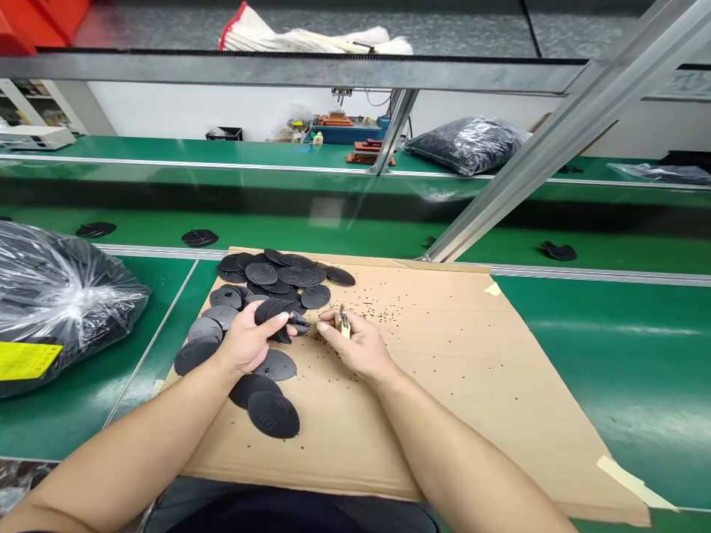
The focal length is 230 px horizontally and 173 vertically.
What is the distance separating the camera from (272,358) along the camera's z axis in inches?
13.09

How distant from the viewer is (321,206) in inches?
61.16

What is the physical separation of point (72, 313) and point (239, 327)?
211 millimetres

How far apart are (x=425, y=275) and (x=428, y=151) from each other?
0.893 meters

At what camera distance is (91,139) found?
4.995 feet

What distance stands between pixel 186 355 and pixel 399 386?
11.21 inches

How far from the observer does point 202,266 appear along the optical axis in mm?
428

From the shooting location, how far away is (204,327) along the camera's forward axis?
0.318 meters

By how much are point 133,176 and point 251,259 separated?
74.9 centimetres

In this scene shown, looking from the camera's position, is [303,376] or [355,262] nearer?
[303,376]

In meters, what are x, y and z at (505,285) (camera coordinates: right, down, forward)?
(0.282, 0.049, 0.566)

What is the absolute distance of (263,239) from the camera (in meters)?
1.007

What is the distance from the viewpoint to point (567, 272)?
53.9 centimetres

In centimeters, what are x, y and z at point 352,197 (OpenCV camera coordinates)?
(-2.8, -59.3, 155.9)

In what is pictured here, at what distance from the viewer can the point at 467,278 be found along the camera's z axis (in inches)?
22.25

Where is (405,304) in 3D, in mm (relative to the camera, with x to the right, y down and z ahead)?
(87, 92, 480)

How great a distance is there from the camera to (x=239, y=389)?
0.282 m

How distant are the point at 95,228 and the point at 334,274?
24.00 inches

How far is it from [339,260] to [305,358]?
27.1cm
